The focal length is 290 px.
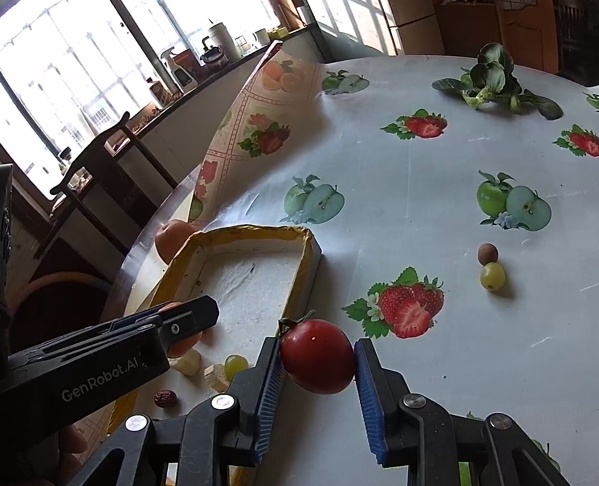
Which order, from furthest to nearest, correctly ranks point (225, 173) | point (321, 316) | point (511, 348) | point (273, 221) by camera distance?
1. point (225, 173)
2. point (273, 221)
3. point (321, 316)
4. point (511, 348)

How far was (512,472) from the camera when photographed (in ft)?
0.126

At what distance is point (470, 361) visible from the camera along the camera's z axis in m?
0.194

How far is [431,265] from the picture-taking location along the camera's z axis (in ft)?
0.883

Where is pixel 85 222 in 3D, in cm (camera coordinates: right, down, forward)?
(-91.1, -10.8, 100.7)

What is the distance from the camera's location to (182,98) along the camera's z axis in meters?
1.176

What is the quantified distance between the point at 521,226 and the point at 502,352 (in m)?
0.141

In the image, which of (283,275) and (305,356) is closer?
(305,356)

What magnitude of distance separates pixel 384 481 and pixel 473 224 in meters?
0.261

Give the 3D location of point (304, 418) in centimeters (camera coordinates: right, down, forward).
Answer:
(0.3, 14.9, 22.0)

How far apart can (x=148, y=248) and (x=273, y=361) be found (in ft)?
2.003

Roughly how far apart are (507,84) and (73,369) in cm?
54.6

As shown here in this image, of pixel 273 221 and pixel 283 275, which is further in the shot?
pixel 273 221

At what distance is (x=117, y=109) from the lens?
3.795 ft

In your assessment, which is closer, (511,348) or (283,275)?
(511,348)

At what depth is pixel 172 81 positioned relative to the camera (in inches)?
46.19

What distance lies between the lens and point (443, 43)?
4.671 feet

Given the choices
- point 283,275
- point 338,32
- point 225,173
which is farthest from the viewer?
point 338,32

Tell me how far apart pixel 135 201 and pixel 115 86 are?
2.113 ft

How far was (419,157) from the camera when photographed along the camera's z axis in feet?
1.130

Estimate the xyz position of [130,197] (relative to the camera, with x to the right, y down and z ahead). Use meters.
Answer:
(-0.723, -0.210, 1.104)

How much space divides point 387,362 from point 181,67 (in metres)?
1.485

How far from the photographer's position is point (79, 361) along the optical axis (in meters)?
0.073
